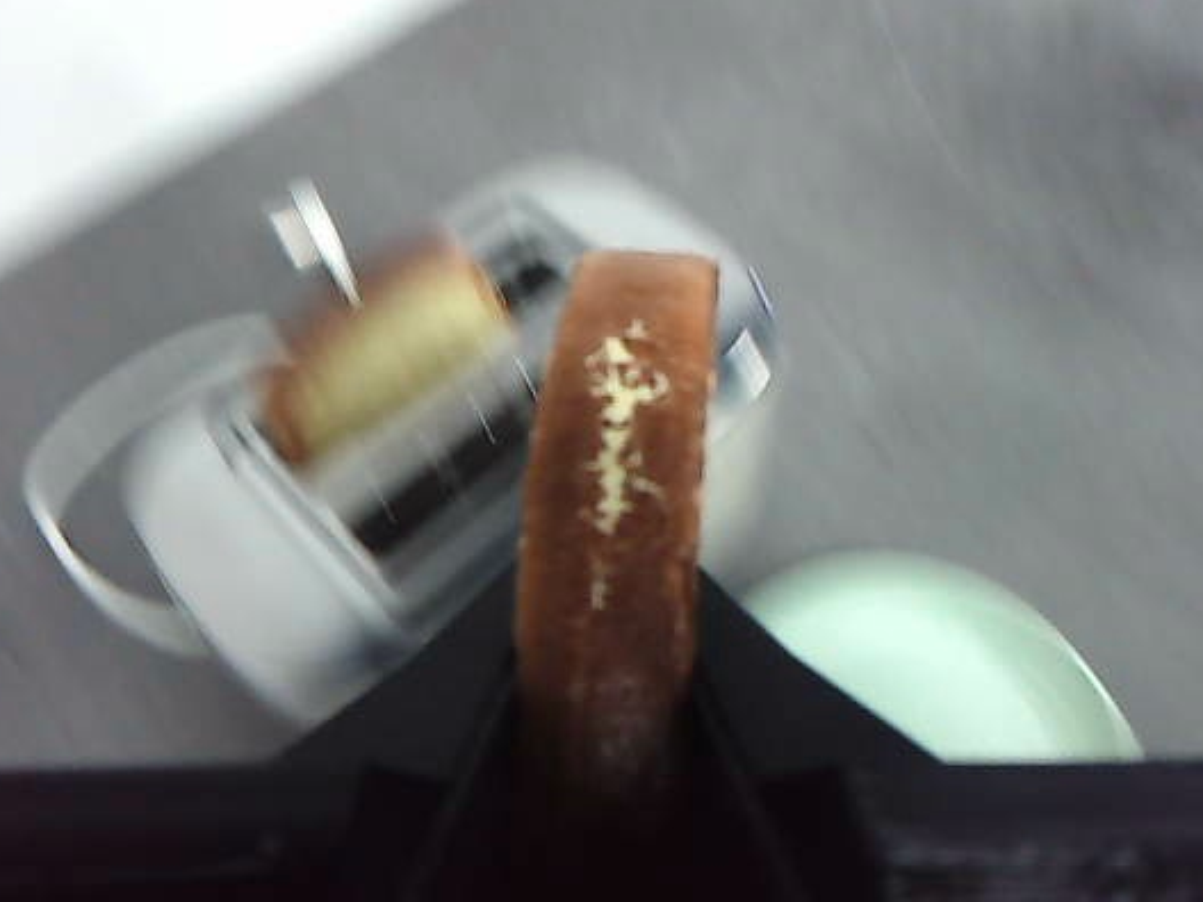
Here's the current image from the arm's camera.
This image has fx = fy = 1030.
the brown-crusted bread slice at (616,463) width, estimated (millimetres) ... 15
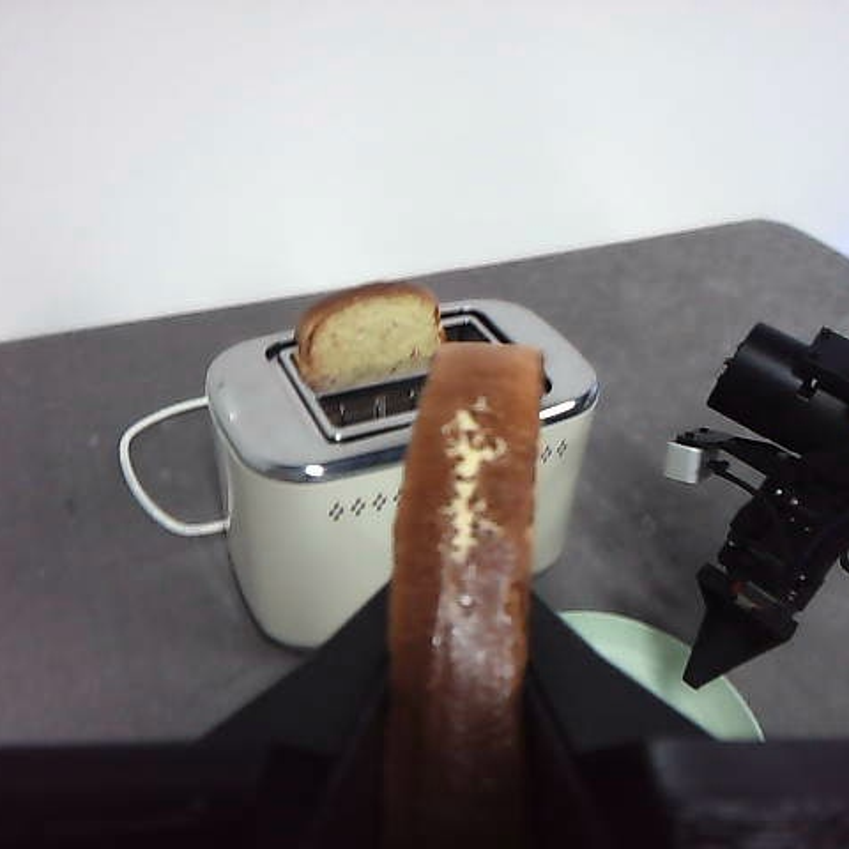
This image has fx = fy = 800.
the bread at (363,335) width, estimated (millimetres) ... 62
